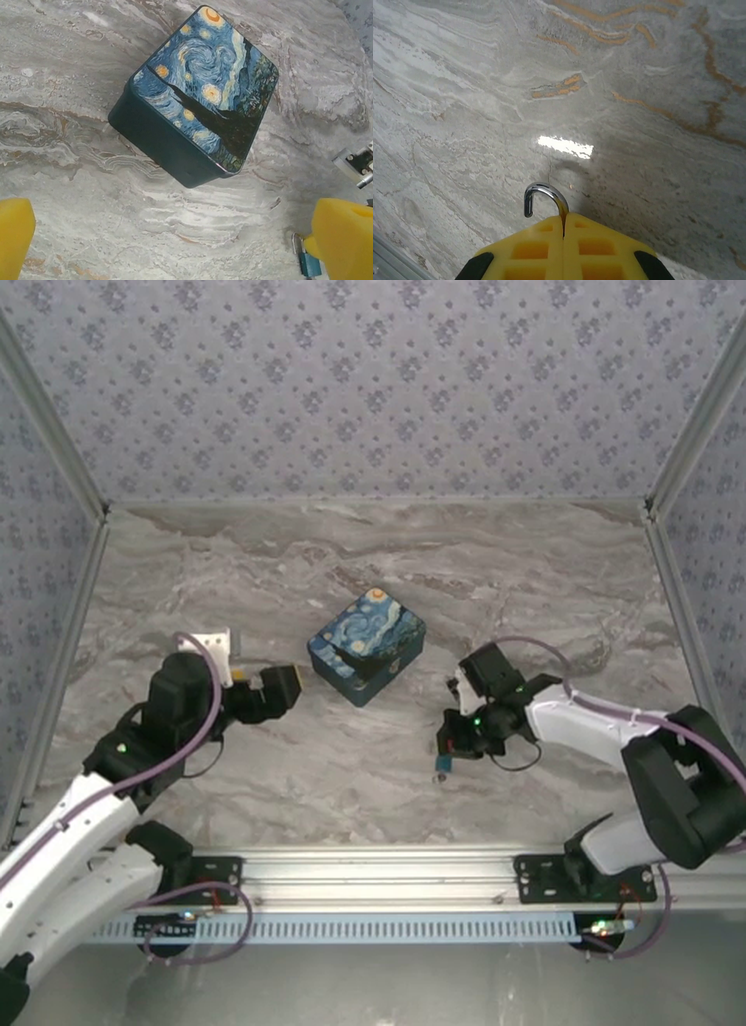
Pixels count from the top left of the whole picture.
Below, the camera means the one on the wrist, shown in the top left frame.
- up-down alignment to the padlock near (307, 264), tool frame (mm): down by 226
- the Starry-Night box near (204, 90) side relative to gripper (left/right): right
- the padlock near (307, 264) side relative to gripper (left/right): right
